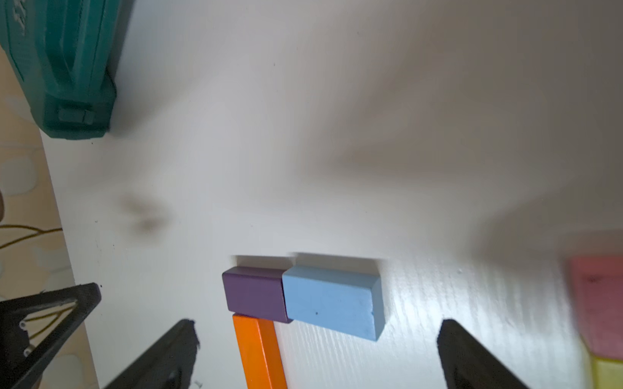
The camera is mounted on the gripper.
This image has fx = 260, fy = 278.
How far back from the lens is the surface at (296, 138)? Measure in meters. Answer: 0.161 m
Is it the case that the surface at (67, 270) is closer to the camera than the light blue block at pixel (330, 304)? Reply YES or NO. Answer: NO
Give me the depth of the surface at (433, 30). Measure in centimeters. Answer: 11.7 cm
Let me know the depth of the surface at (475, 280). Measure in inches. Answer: 4.7 in
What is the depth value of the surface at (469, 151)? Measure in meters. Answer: 0.115 m
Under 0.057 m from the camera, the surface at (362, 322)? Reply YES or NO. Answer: NO
